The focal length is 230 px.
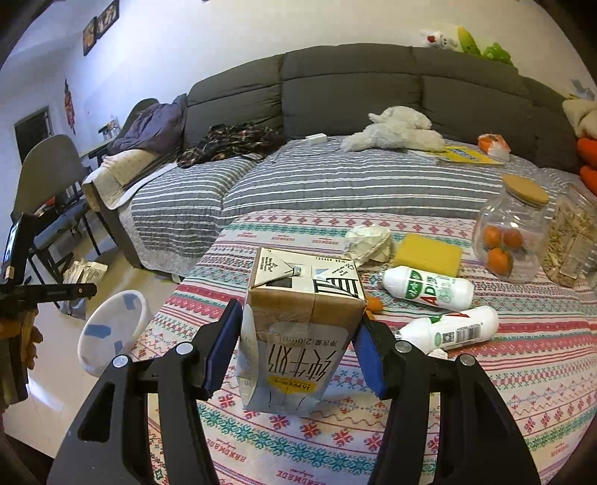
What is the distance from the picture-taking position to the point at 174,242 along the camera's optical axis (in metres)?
0.645

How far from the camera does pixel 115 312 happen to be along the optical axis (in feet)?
1.164

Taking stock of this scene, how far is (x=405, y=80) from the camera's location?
639mm

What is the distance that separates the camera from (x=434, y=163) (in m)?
0.404

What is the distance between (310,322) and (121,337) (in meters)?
0.491

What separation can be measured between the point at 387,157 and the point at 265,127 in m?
0.494

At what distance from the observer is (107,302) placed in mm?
343

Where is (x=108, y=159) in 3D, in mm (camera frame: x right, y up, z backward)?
(-779, 371, -684)

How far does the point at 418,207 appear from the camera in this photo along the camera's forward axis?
1.215 ft

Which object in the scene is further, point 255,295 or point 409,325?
point 409,325

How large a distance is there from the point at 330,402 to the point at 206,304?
20.3cm

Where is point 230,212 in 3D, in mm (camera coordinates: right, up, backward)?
(-145, 78, -508)

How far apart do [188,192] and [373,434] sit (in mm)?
629

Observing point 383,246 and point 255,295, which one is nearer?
point 255,295

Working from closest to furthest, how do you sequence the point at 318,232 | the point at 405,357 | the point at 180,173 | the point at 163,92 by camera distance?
the point at 405,357
the point at 318,232
the point at 180,173
the point at 163,92

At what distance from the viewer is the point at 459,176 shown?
35.7 centimetres

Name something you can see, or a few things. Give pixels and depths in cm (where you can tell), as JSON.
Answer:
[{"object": "jar", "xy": [511, 231]}, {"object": "table", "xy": [525, 385]}, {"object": "milk carton", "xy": [302, 328], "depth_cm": 9.7}]

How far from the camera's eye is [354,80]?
0.705m
